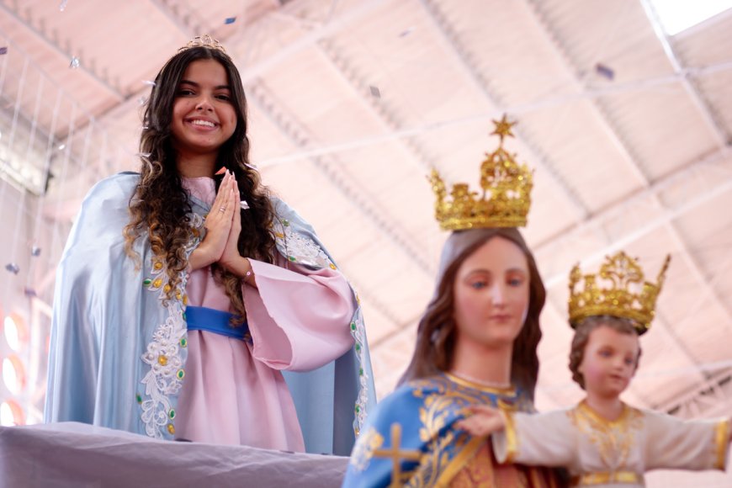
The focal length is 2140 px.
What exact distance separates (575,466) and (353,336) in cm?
267

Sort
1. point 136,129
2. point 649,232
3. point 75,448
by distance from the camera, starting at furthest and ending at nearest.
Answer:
point 649,232
point 136,129
point 75,448

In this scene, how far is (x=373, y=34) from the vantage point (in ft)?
63.7

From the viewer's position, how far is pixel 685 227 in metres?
27.4

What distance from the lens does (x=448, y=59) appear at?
20387 millimetres

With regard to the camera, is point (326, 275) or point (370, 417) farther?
point (326, 275)

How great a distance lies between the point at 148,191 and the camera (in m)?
5.97

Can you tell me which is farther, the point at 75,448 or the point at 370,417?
the point at 75,448

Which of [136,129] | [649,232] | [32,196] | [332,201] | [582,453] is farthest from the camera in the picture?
[649,232]

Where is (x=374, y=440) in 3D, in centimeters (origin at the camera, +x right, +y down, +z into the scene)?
(1, 32, 348)

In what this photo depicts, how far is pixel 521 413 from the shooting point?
335 cm

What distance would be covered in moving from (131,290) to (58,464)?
0.87 meters

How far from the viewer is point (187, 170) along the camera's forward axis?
6269mm

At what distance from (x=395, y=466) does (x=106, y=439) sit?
169 centimetres

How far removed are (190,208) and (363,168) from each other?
16.0m

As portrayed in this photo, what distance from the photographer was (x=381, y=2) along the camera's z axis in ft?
60.5

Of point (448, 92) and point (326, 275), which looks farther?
point (448, 92)

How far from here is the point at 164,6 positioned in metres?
17.2

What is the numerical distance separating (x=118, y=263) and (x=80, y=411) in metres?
0.41

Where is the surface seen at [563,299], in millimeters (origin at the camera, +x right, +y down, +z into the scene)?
(2503, 699, 27205)

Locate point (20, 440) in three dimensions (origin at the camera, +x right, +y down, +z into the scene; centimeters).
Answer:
(-77, 44, 478)

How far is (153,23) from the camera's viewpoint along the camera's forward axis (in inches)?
684

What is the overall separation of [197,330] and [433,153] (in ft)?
54.5
